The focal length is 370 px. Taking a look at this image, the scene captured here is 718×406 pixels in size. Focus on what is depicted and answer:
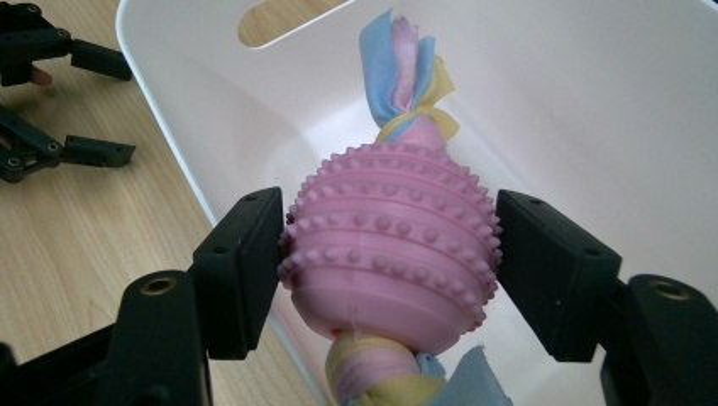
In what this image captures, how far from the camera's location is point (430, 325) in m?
0.078

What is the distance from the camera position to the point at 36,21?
0.262 meters

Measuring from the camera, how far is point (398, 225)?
78 millimetres

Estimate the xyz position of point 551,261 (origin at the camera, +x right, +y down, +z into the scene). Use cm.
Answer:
(4.0, 1.2, 7.7)

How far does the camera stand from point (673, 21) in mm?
144

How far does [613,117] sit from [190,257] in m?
0.266

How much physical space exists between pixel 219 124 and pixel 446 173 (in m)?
0.163

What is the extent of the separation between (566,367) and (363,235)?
204 mm

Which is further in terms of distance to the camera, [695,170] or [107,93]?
[107,93]

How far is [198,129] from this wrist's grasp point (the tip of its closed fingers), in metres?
0.114

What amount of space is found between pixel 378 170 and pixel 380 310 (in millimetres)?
31

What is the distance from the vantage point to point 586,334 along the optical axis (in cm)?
7.4

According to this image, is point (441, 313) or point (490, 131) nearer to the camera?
point (441, 313)

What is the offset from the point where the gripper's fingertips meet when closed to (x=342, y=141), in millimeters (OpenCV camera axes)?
(-20, -53, 167)

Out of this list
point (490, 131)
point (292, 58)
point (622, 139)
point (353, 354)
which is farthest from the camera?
point (490, 131)

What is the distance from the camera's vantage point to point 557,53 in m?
0.192

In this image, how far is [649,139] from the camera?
17.4 centimetres

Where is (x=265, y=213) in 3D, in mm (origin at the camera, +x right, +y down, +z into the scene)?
(-22, 3, 87)

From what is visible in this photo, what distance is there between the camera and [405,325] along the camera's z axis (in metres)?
0.077

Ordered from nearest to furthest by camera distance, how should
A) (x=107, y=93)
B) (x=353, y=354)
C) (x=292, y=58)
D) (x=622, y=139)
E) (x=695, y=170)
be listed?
(x=353, y=354) → (x=695, y=170) → (x=622, y=139) → (x=292, y=58) → (x=107, y=93)

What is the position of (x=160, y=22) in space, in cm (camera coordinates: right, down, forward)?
(-8.3, -7.6, 15.4)

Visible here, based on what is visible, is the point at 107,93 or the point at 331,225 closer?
the point at 331,225

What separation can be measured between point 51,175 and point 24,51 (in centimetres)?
8.7

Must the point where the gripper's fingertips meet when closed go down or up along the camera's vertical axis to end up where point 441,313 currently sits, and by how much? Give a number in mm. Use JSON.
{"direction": "down", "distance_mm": 17}

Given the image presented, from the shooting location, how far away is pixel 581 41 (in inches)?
7.01

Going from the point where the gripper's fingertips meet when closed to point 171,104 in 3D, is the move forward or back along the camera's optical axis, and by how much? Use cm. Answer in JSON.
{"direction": "forward", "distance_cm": 3.6}

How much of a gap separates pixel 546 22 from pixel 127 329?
0.718 feet
